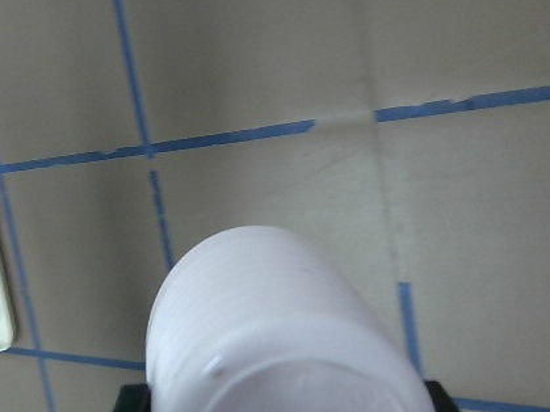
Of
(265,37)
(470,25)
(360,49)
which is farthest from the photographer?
(265,37)

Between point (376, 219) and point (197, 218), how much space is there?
0.590 feet

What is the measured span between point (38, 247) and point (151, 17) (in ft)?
1.046

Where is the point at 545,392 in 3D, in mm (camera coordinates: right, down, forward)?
(203, 140, 476)

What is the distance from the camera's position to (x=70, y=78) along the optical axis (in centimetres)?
63.1

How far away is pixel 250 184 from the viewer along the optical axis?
0.557 meters

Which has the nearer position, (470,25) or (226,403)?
(226,403)

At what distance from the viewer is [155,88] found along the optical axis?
58.2cm

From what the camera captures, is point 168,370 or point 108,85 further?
point 108,85

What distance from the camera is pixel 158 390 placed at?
0.429ft

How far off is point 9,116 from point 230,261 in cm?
61.4

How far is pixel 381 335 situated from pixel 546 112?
353mm

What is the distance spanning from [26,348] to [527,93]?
0.649 m

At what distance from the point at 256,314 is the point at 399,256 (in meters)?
0.392

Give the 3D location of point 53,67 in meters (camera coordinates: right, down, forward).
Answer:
(-0.239, -0.149, 0.640)

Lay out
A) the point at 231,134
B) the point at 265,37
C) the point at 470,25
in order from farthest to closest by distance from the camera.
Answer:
the point at 231,134
the point at 265,37
the point at 470,25

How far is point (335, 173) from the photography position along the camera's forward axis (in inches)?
20.31

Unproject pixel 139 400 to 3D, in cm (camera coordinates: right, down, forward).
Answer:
(-3.2, 4.5, 14.2)

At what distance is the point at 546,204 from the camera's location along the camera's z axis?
1.462 ft

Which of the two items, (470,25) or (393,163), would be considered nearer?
(470,25)

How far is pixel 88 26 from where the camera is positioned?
604 mm

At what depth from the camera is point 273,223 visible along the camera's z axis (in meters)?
0.554

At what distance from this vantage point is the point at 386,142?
1.605ft
